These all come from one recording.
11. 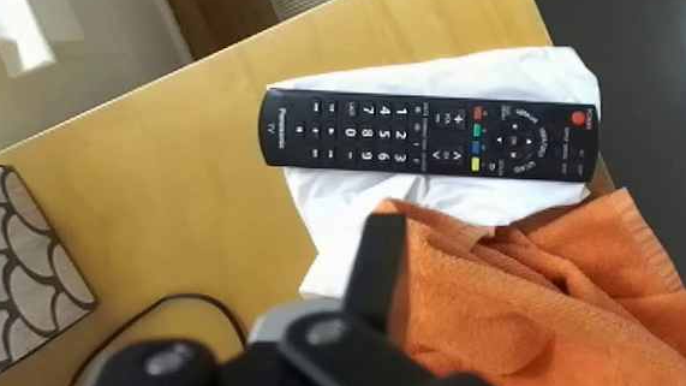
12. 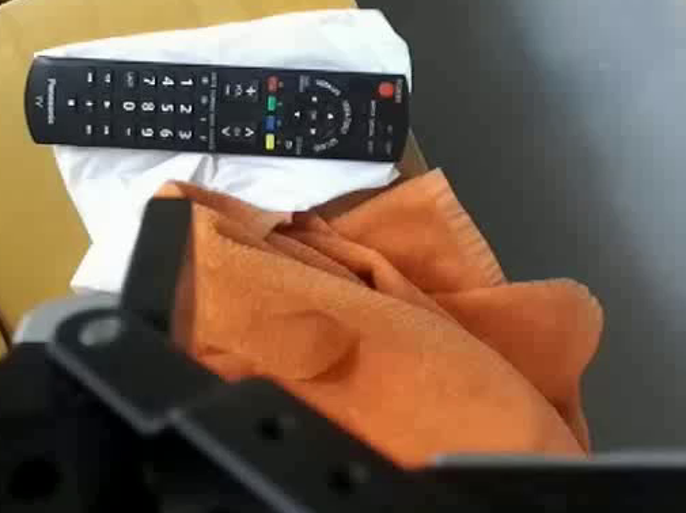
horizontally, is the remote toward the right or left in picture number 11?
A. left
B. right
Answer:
B. right
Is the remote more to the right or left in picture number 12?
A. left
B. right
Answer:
A. left
